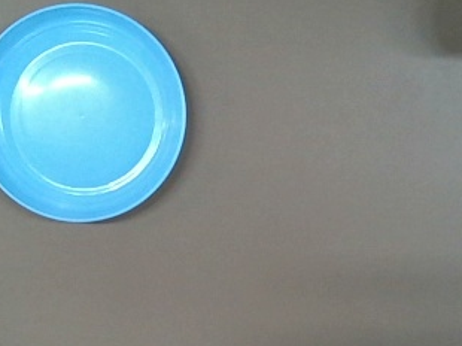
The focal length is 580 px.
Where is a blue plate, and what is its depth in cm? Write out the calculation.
Pixel: (78, 102)
Edges: (78, 5), (78, 221)
Apparent size = 221 − 5 = 216 px
Physical size ≈ 19.9 cm
Depth = focal length × physical size ÷ apparent size = 580 × 19.9 ÷ 216 = 53.4 cm
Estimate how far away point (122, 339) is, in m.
0.577
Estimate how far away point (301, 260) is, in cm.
56.7
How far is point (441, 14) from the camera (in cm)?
54.1
